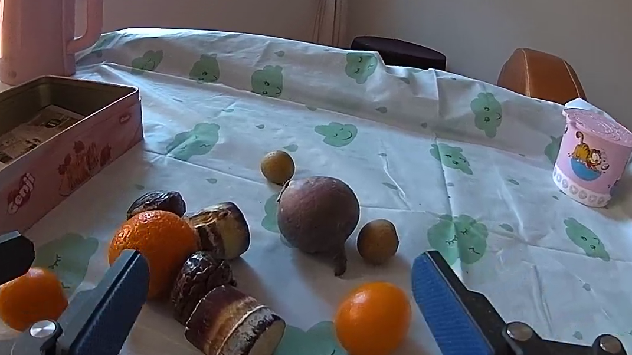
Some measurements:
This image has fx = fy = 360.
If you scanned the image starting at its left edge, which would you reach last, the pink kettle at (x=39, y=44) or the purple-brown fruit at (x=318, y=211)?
The purple-brown fruit
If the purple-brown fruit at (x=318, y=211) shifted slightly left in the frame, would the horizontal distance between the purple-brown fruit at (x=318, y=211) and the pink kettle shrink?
Yes
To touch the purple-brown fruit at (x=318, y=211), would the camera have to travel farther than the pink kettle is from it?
No
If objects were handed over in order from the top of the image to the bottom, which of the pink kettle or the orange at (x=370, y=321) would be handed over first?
The pink kettle
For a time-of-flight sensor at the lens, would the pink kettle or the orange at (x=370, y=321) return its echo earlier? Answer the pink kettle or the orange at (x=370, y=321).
The orange
